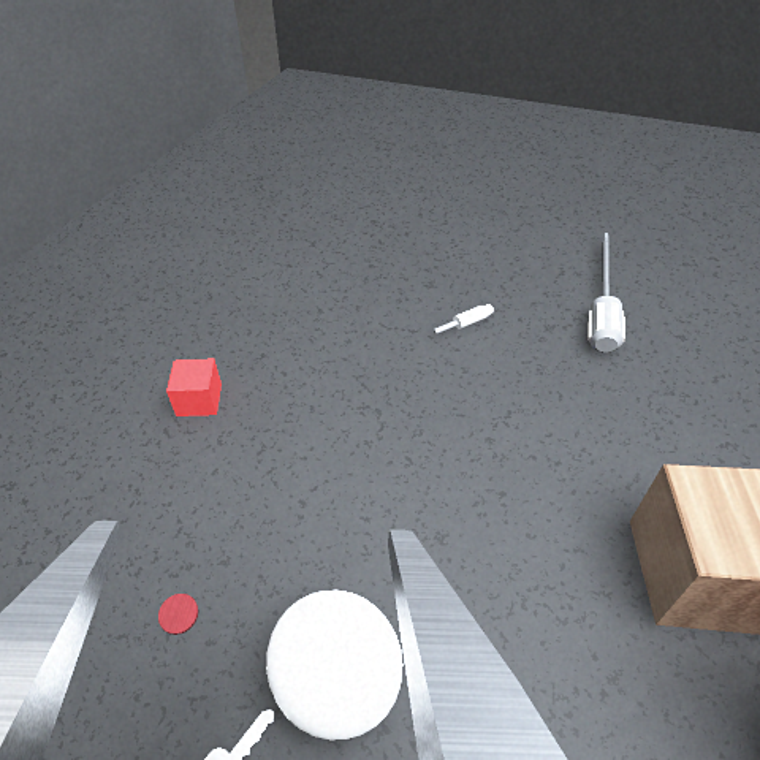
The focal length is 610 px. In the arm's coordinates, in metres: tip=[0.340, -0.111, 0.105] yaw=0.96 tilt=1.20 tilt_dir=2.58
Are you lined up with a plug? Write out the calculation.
Plug: at (467, 319)
Where the gripper would land if lowered vertically: (295, 661)
Error right in the picture ≈ 0.109 m
Error up in the picture ≈ 0.237 m
Picture right, in the arm's axes = (cos(yaw), sin(yaw)) = (cos(0.96), sin(0.96)) = (0.574, 0.819)
Picture up, in the arm's axes = (-sin(yaw), cos(yaw)) = (-0.819, 0.574)
Move = error right × picture right + error up × picture up = 0.109 × (0.574, 0.819) + 0.237 × (-0.819, 0.574) = (-0.132, 0.225) m
Target = tip + move = (0.340, -0.111) + (-0.132, 0.225) = (0.208, 0.114) m
Length of the move = √((-0.132)² + 0.225²) = 0.261 m
Lined up (within 0.02 m)? 0.261 ≥ 0.02, so no
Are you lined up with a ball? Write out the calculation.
Ball: at (334, 665)
Where the gripper would land if lowered vertically: (295, 661)
Error right in the picture ≈ 0.015 m
Error up in the picture ≈ -0.003 m
Picture right, in the arm's axes = (cos(yaw), sin(yaw)) = (cos(0.96), sin(0.96)) = (0.574, 0.819)
Picture up, in the arm's axes = (-sin(yaw), cos(yaw)) = (-0.819, 0.574)
Move = error right × picture right + error up × picture up = 0.015 × (0.574, 0.819) + (-0.003) × (-0.819, 0.574) = (0.011, 0.011) m
Target = tip + move = (0.340, -0.111) + (0.011, 0.011) = (0.351, -0.100) m
Length of the move = √(0.011² + 0.011²) = 0.016 m
Lined up (within 0.02 m)? 0.016 < 0.02, so yes
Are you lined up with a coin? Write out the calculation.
Coin: at (178, 613)
Where the gripper would land if lowered vertically: (295, 661)
Error right in the picture ≈ -0.066 m
Error up in the picture ≈ 0.040 m
Picture right, in the arm's axes = (cos(yaw), sin(yaw)) = (cos(0.96), sin(0.96)) = (0.574, 0.819)
Picture up, in the arm's axes = (-sin(yaw), cos(yaw)) = (-0.819, 0.574)
Move = error right × picture right + error up × picture up = -0.066 × (0.574, 0.819) + 0.040 × (-0.819, 0.574) = (-0.071, -0.031) m
Target = tip + move = (0.340, -0.111) + (-0.071, -0.031) = (0.269, -0.142) m
Length of the move = √((-0.071)² + (-0.031)²) = 0.077 m
Lined up (within 0.02 m)? 0.077 ≥ 0.02, so no
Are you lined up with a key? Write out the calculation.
Key: at (246, 740)
Where the gripper would land if lowered vertically: (295, 661)
Error right in the picture ≈ -0.026 m
Error up in the picture ≈ -0.016 m
Picture right, in the arm's axes = (cos(yaw), sin(yaw)) = (cos(0.96), sin(0.96)) = (0.574, 0.819)
Picture up, in the arm's axes = (-sin(yaw), cos(yaw)) = (-0.819, 0.574)
Move = error right × picture right + error up × picture up = -0.026 × (0.574, 0.819) + (-0.016) × (-0.819, 0.574) = (-0.002, -0.030) m
Target = tip + move = (0.340, -0.111) + (-0.002, -0.030) = (0.338, -0.141) m
Length of the move = √((-0.002)² + (-0.030)²) = 0.030 m
Lined up (within 0.02 m)? 0.030 ≥ 0.02, so no
